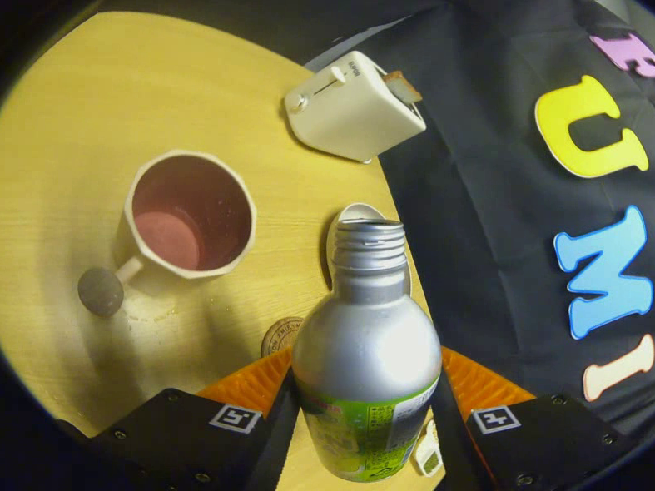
What's the length of the vector from the black cloth wall seen at (498, 206) to the silver metal bottle seen at (364, 348), in inches? Leave out the unit.
Answer: 25.8
Need the closer of pixel (515, 206) and the brown round coaster seen at (281, 334) to the camera.
Answer: brown round coaster seen at (281, 334)
Compute the depth difference, the black cloth wall seen at (498, 206) minus the white toaster seen at (354, 109). Give it in inches. Leave out the unit.
Answer: 9.5
Compute the depth of the silver metal bottle seen at (364, 348) in camera coordinates. Give it in inches. Leave out the unit.
Answer: 3.4
Tell me the distance between the camera and pixel (541, 280). Give it in inches. Leave out the unit.
Answer: 20.8
Relative to the camera, is pixel (311, 296) nearer than pixel (398, 175)? Write 1 for yes and 0 for no.
Answer: 1
How much is the distance from pixel (398, 175) to the white toaster seen at (354, 109), in inches? Leave out the unit.
Answer: 16.3
Camera distance of pixel (438, 210), in inches? Leave out the unit.
Answer: 26.2
